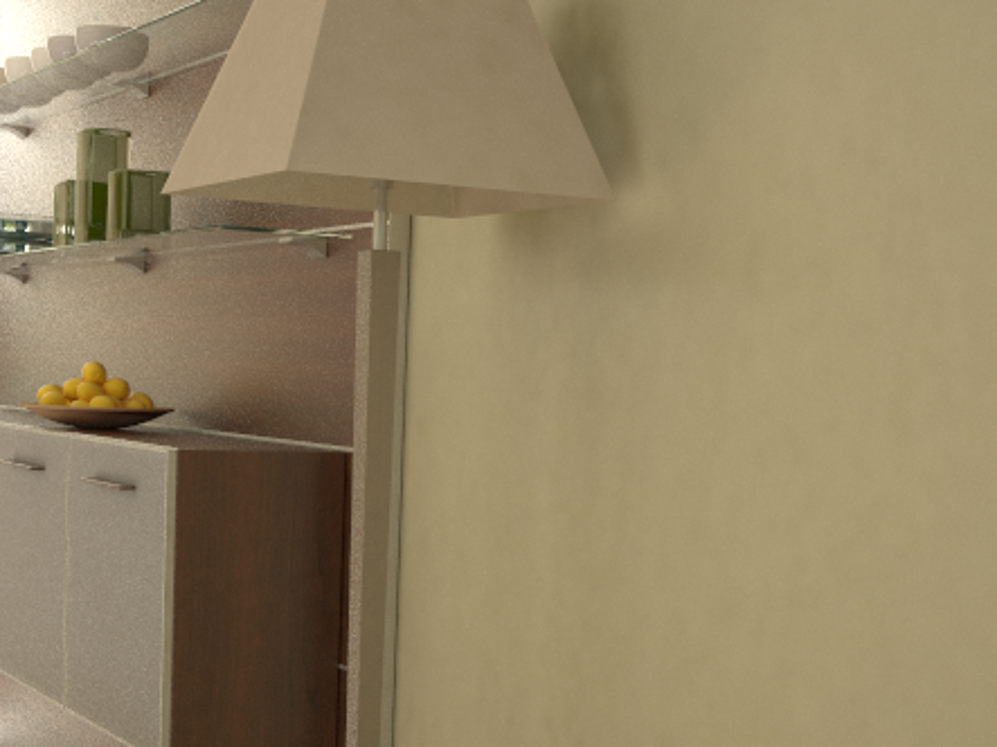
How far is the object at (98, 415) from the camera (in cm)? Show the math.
Edges: (23, 405), (171, 412)
Actual span ≈ 32.7 cm
Apparent span = √((171 − 23)² + (412 − 405)²) = 148 px
Focal length ≈ 2000 px
Distance = focal length × actual span / apparent span = 2000 × 32.7 / 148 = 441.9 cm
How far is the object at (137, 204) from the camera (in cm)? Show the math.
Edges: (129, 169), (129, 237)
Actual span ≈ 14.6 cm
Apparent span = 237 − 169 = 68 px
Distance = focal length × actual span / apparent span = 2000 × 14.6 / 68 = 429.4 cm
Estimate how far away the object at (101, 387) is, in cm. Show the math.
Edges: (35, 396), (152, 401)
Actual span ≈ 25.8 cm
Apparent span = √((152 − 35)² + (401 − 396)²) = 117 px
Distance = focal length × actual span / apparent span = 2000 × 25.8 / 117 = 441.0 cm
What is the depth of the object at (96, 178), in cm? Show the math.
Edges: (103, 128), (97, 240)
Actual span ≈ 25.0 cm
Apparent span = √((103 − 97)² + (240 − 128)²) = 112 px
Distance = focal length × actual span / apparent span = 2000 × 25.0 / 112 = 446.4 cm
